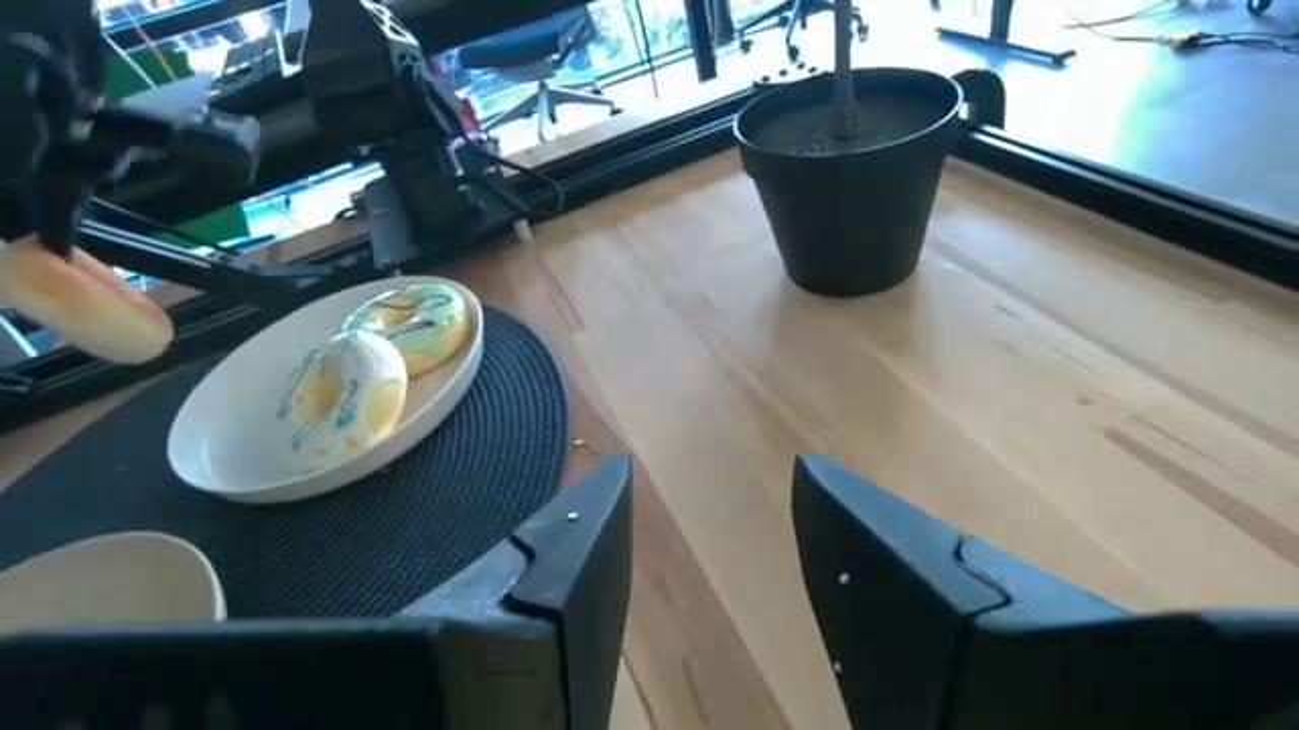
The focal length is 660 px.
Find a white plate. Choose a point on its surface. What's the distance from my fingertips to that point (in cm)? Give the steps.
Where the fingertips would meet: at (723, 480), depth ≈ 10.9 cm
White plate: at (228, 463), depth ≈ 39.1 cm
Forward = object depth − fingertip depth = 39.1 − 10.9 = 28.2 cm
Right of the fingertips ≈ -26.8 cm
Down from the fingertips ≈ 3.8 cm
Distance = √(forward² + right² + down²) = √(28.2² + (-26.8)² + 3.8²) = 39.1 cm
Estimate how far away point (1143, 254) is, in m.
0.36
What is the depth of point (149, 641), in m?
0.04
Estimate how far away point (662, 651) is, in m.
0.25
